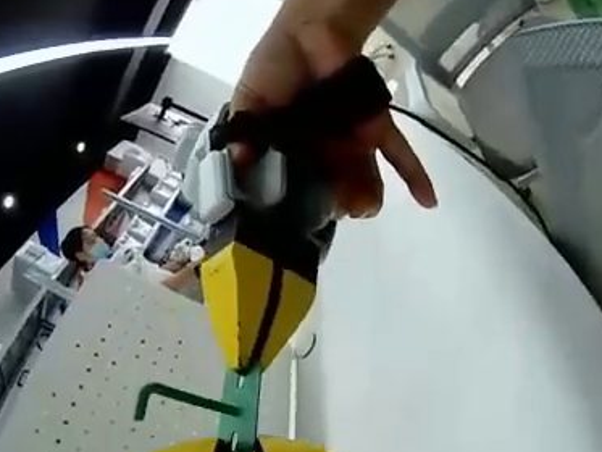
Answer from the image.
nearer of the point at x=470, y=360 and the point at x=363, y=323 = point at x=470, y=360
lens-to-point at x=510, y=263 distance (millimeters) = 293
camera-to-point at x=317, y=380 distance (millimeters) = 476
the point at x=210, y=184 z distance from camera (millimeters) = 153
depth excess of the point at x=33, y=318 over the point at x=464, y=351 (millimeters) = 1713
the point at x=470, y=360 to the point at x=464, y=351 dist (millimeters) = 14
